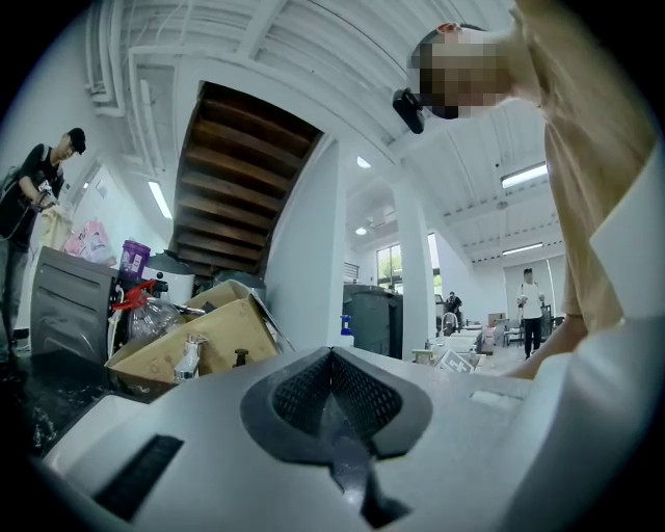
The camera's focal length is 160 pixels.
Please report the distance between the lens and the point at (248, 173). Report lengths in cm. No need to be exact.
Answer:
Estimated at 142 centimetres.
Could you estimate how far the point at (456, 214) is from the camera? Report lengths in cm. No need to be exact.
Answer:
Roughly 242 centimetres.
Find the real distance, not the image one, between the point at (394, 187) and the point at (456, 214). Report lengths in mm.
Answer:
Best guess: 1690 millimetres.
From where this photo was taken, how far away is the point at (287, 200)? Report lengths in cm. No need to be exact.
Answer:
I'd estimate 176 centimetres.
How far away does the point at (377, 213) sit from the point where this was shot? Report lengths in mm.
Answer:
The point at (377, 213) sits about 4872 millimetres away.
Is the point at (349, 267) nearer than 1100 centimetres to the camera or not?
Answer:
Yes.
